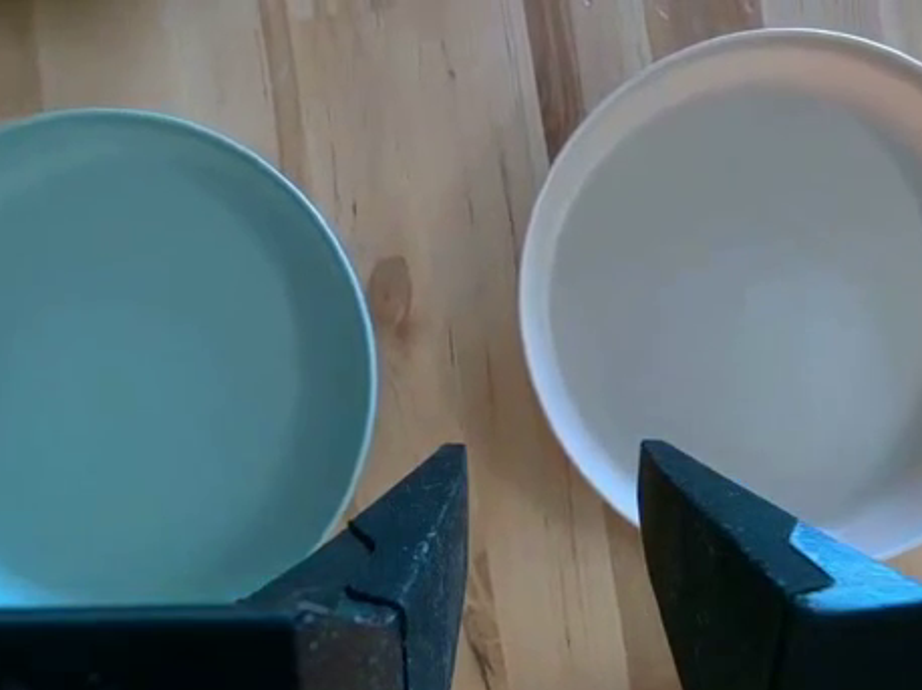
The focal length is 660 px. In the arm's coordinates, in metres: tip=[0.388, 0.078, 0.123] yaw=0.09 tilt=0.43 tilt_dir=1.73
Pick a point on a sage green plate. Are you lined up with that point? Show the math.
Sage green plate: at (109, 349)
Spot straight below the gripper: (536, 434)
Error right in the picture ≈ -0.155 m
Error up in the picture ≈ 0.030 m
Picture right, in the arm's axes = (cos(yaw), sin(yaw)) = (cos(0.09), sin(0.09)) = (0.996, 0.090)
Picture up, in the arm's axes = (-sin(yaw), cos(yaw)) = (-0.090, 0.996)
Move = error right × picture right + error up × picture up = -0.155 × (0.996, 0.090) + 0.030 × (-0.090, 0.996) = (-0.157, 0.016) m
Goal = tip + move = (0.388, 0.078) + (-0.157, 0.016) = (0.231, 0.094) m
Length of the move = √((-0.157)² + 0.016²) = 0.158 m
Lined up (within 0.02 m)? 0.158 ≥ 0.02, so no
